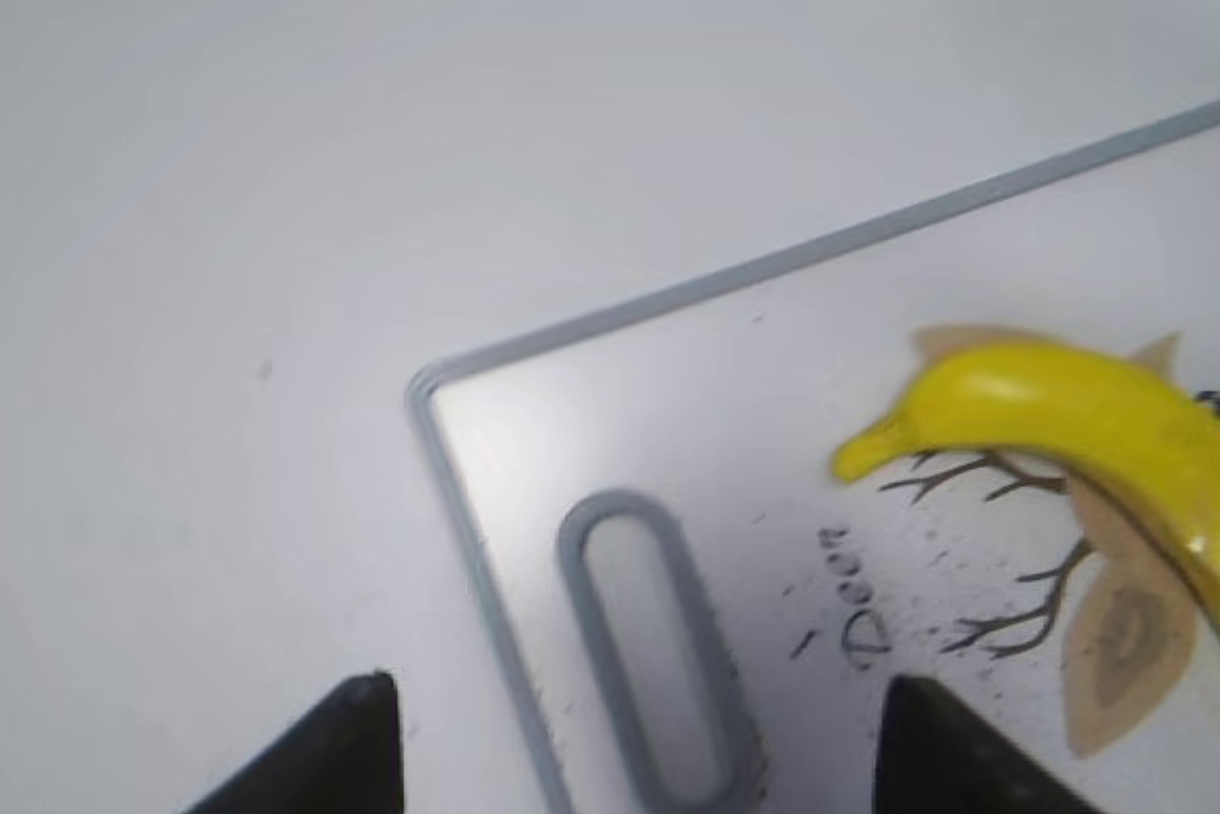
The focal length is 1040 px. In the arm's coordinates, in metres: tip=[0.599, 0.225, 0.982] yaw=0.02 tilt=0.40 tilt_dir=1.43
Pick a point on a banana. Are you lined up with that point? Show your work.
Banana: at (1123, 458)
Going straight down, the gripper lands at: (584, 603)
Gap right in the picture ≈ 0.153 m
Gap up in the picture ≈ 0.046 m
Picture right, in the arm's axes = (cos(yaw), sin(yaw)) = (cos(0.02), sin(0.02)) = (1.000, 0.020)
Picture up, in the arm's axes = (-sin(yaw), cos(yaw)) = (-0.020, 1.000)
Move = gap right * picture right + gap up * picture up = 0.153 * (1.000, 0.020) + 0.046 * (-0.020, 1.000) = (0.152, 0.049) m
Goal = tip + move = (0.599, 0.225) + (0.152, 0.049) = (0.751, 0.274) m
Length of the move = sqrt(0.152^2 + 0.049^2) = 0.160 m
Lined up (within 0.02 m)? 0.160 >= 0.02, so no
